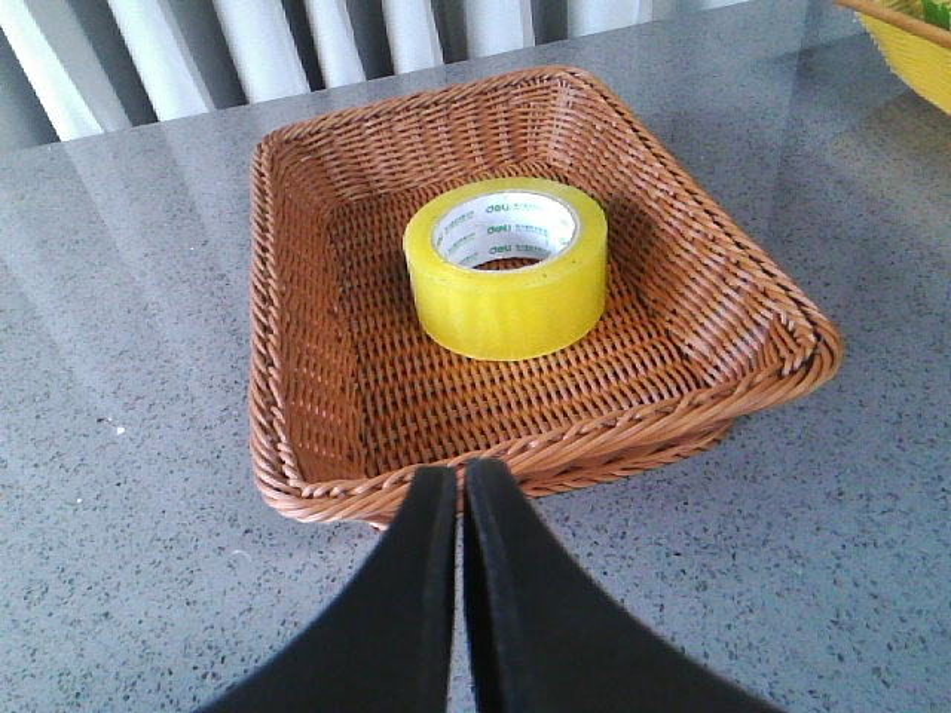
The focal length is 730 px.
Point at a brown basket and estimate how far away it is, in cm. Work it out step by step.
Location: (708, 337)
Endpoints: (252, 344), (746, 236)
Size in the image = sqrt((746 - 252)**2 + (344 - 236)**2) = 506 px
Actual size ~ 23.7 cm
Depth = focal length * actual size / size in the image = 730 * 23.7 / 506 = 34.2 cm
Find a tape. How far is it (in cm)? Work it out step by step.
Location: (523, 312)
Endpoints: (409, 269), (605, 269)
Size in the image = 605 - 409 = 196 px
Actual size ~ 10.1 cm
Depth = focal length * actual size / size in the image = 730 * 10.1 / 196 = 37.6 cm
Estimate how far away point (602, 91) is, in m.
0.48
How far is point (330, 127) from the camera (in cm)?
50.1
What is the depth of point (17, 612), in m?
0.32
